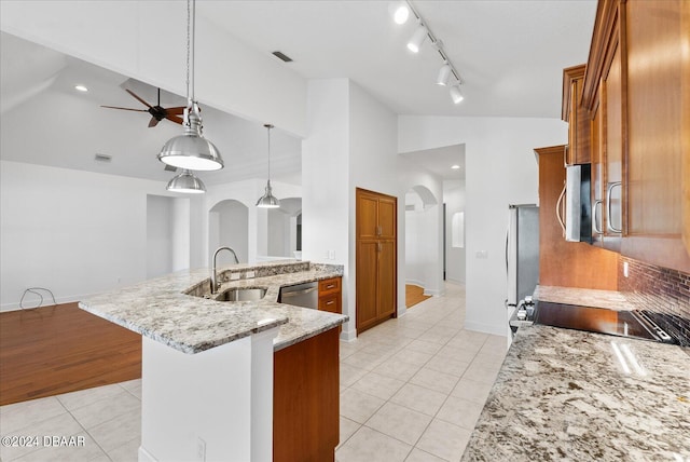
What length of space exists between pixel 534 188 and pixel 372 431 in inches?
141

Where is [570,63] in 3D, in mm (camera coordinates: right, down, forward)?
(1831, -1359, 2514)

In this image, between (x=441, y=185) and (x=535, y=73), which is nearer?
(x=535, y=73)

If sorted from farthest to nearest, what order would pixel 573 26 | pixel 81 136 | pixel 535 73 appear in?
1. pixel 81 136
2. pixel 535 73
3. pixel 573 26

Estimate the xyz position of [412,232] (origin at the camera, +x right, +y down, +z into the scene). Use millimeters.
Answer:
(1896, 46, 8727)

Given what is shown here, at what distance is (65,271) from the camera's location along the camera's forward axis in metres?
6.25

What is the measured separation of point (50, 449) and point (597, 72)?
12.0 ft

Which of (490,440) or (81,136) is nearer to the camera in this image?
(490,440)

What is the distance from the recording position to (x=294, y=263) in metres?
4.04

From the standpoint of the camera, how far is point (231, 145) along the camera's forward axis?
21.5 ft

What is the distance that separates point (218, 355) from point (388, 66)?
3299 millimetres

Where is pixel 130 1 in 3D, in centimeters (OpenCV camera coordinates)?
(-168, -179, 243)

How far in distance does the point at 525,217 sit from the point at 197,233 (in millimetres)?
8069

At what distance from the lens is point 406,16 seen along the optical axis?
2.16m

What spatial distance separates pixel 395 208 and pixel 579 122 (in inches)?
141

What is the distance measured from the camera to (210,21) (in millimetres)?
3002

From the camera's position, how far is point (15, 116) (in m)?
4.93

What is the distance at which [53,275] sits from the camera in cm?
609

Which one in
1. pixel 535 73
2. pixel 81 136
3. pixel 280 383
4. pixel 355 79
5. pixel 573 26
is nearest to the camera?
pixel 280 383

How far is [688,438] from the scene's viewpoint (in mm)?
654

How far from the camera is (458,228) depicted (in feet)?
28.5

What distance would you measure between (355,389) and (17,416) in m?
2.64

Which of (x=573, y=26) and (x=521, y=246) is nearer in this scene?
(x=573, y=26)
